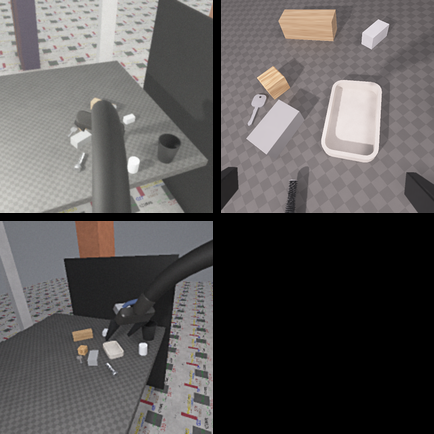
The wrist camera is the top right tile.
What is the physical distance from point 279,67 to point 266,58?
0.039m

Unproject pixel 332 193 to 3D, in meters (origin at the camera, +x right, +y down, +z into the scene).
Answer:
(0.006, 0.101, 0.195)

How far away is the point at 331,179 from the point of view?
202 millimetres

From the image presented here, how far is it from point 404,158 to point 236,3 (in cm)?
51.1

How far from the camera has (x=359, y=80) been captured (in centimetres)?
26.5

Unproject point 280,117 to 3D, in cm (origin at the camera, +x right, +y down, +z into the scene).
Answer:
(-6.2, 1.5, 21.6)

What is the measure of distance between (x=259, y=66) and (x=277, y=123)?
14.7 centimetres

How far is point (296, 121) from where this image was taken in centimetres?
22.2

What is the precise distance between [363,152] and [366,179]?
0.031 meters

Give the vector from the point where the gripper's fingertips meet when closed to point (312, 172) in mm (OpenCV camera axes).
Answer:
(-16, 42, 116)

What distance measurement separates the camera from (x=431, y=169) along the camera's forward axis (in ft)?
0.644

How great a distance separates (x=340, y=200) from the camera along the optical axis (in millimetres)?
191

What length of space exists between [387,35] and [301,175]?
27.0 cm

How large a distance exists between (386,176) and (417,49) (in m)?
0.206

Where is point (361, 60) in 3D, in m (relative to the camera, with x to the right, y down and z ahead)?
(0.057, -0.077, 0.283)

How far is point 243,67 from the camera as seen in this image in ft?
1.015

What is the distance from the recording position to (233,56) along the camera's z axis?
328 millimetres

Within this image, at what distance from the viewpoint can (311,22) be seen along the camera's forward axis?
0.942 ft

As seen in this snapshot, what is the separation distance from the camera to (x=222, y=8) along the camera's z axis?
41.9 centimetres
